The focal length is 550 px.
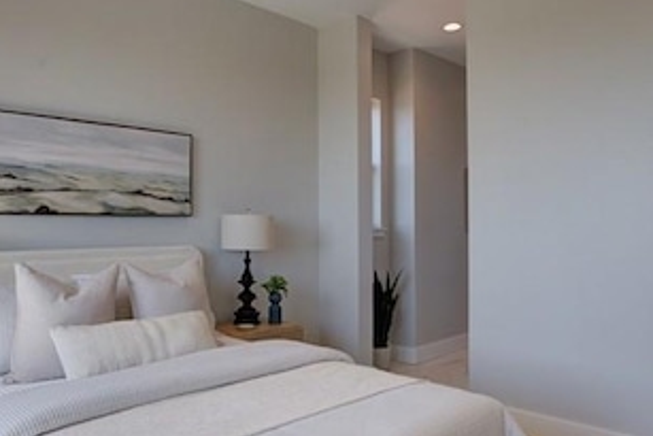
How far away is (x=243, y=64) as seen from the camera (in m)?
3.94

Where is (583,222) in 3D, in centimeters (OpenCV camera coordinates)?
(141, 3, 319)

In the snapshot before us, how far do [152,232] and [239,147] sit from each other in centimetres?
91

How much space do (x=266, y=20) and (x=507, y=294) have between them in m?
2.56

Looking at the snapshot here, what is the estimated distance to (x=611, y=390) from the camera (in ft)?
10.1

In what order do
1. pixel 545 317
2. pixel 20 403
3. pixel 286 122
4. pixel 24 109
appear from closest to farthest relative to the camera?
pixel 20 403 → pixel 24 109 → pixel 545 317 → pixel 286 122

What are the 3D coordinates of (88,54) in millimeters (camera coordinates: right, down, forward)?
(-1387, -942, 3100)

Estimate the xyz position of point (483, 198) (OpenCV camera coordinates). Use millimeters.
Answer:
(972, -117, 3578)

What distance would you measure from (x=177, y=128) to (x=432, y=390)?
234 centimetres

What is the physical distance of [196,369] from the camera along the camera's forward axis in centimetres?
206

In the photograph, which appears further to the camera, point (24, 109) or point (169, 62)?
point (169, 62)

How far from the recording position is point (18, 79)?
280 centimetres

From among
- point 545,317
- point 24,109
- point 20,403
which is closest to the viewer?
point 20,403

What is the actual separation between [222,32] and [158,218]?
138cm

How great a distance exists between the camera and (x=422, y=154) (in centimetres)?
521

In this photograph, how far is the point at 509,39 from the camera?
11.4ft

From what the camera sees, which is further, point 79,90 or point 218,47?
point 218,47

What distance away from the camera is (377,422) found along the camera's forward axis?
1737 millimetres

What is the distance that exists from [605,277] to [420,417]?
5.95ft

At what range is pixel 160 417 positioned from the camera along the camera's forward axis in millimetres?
1666

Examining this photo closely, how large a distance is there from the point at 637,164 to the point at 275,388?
2.25 meters

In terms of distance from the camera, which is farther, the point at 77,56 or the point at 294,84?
the point at 294,84

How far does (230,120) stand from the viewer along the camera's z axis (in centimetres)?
385
